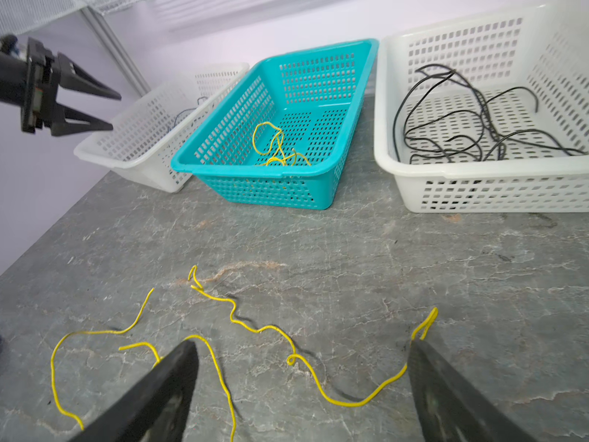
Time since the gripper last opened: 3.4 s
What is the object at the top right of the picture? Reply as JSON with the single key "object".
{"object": "white plastic basket"}
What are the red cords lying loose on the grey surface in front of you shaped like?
They're yellow, not red; wavy lines.
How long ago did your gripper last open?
3.4 seconds ago
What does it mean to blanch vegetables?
Boil briefly, then chill in ice water.
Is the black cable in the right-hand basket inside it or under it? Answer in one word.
Inside
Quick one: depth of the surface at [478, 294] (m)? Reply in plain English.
From where the picture was taken, the surface at [478, 294] is about 0.245 m away.
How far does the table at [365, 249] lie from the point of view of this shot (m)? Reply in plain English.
Judging by eye, the table at [365, 249] is 0.312 m from the camera.
